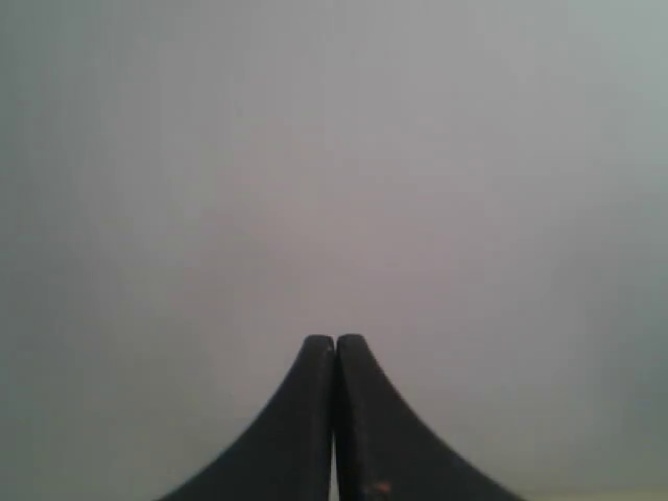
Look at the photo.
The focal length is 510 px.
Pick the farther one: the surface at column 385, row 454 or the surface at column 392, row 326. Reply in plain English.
The surface at column 392, row 326 is farther.
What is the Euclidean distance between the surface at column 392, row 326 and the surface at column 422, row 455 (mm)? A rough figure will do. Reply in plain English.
Looks like 551mm.
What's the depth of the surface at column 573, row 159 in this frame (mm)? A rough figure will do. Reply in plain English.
546mm, roughly.
